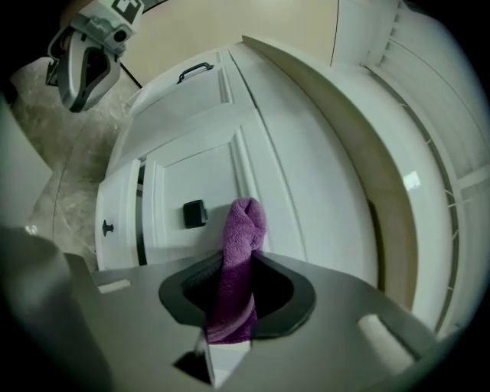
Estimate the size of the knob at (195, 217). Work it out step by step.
Physical span ≈ 3.0 cm
Endpoints: (192, 201), (197, 228)
Apparent span = √((197 − 192)² + (228 − 201)²) = 27 px
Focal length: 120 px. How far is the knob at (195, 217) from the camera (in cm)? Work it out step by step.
Distance from the camera = focal length × physical span / apparent span = 120 × 3.0 / 27 = 13.3 cm
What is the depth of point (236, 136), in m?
0.148
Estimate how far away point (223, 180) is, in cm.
14.0
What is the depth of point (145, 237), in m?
0.140
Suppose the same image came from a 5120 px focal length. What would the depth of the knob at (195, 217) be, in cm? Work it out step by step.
Distance from the camera = focal length × physical span / apparent span = 5120 × 3.0 / 27 = 568.9 cm
